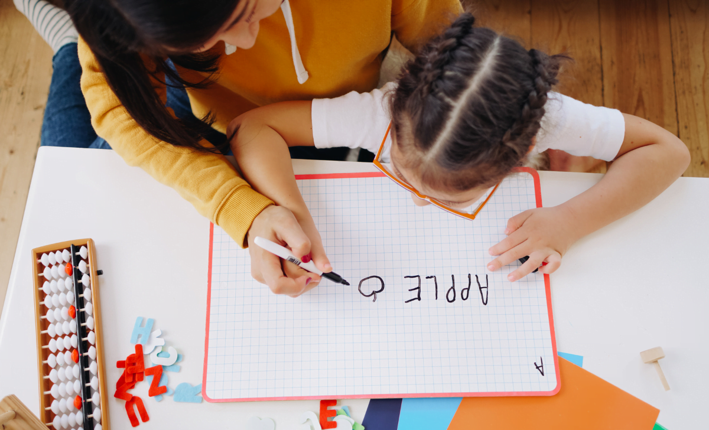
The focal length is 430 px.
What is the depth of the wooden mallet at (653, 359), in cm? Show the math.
Edges: (651, 348), (665, 390)
Physical size ≈ 5.9 cm
Size in the image = sqrt((665 - 651)^2 + (390 - 348)^2) = 44 px
Depth = focal length * physical size / size in the image = 430 * 5.9 / 44 = 57.7 cm
